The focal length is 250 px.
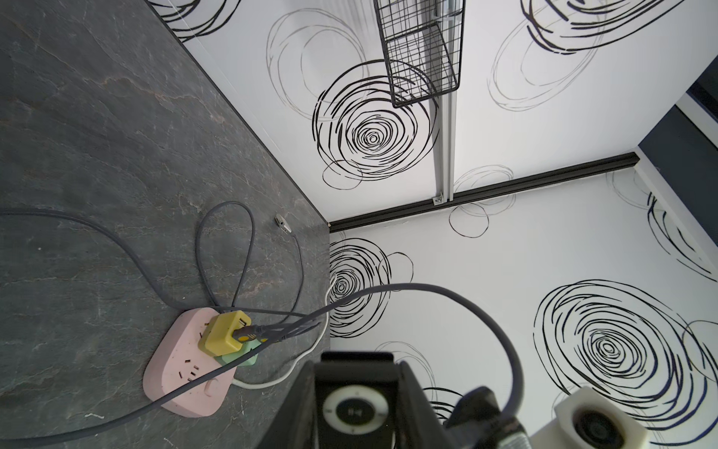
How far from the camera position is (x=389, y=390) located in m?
0.077

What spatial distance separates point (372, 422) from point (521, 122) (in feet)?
2.400

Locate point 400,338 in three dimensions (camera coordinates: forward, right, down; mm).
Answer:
(721, 128, 300)

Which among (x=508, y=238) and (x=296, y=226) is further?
(x=508, y=238)

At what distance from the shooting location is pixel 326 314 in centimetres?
68.3

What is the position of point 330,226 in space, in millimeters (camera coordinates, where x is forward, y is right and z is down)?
(931, -97, -3)

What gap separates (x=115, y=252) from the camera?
0.258 metres

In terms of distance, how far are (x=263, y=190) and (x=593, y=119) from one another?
0.806 m

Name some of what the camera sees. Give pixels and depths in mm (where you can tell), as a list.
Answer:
- pink power strip (181, 370): 270 mm
- grey cable (446, 290)
- yellow charger (226, 331): 286 mm

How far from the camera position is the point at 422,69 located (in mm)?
497

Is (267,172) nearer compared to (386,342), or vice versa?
(267,172)

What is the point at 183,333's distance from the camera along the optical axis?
0.921 feet

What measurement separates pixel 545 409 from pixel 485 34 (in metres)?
0.744

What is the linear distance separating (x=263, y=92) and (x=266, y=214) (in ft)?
0.770

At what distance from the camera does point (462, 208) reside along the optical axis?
83.9cm

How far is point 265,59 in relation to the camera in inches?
18.34

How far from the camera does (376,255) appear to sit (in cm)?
85.6

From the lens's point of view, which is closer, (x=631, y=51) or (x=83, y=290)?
(x=83, y=290)
